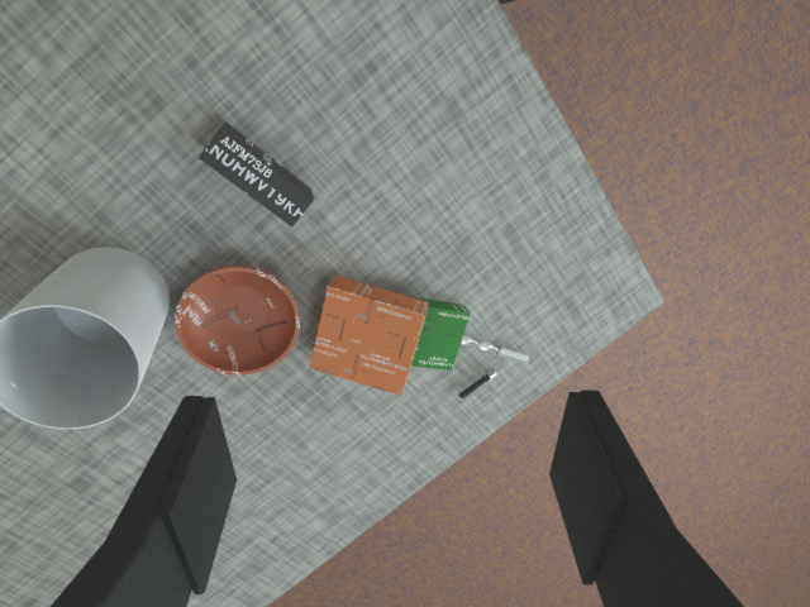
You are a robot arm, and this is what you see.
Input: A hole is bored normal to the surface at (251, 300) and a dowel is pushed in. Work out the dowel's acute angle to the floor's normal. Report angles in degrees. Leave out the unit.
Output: 0
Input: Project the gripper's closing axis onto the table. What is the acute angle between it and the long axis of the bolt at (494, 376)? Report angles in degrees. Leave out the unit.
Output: 35
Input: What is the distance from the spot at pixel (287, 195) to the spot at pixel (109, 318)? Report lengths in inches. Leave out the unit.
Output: 5.6
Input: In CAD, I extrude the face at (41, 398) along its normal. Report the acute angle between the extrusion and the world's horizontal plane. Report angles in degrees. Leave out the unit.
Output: 0
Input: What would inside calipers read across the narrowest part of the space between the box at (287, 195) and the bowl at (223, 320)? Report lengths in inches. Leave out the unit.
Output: 1.7
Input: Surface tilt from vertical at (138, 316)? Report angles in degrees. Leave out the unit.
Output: 1
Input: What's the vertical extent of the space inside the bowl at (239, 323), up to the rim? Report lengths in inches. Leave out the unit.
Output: 1.1
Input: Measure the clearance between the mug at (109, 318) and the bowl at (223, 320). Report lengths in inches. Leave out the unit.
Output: 0.3
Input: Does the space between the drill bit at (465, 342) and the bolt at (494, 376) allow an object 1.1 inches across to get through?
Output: no
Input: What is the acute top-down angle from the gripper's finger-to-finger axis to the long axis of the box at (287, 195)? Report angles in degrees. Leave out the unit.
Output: 42
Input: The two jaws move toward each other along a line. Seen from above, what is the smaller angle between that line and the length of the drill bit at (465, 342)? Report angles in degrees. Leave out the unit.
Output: 24
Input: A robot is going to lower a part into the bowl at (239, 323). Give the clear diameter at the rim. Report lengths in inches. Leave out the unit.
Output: 3.5
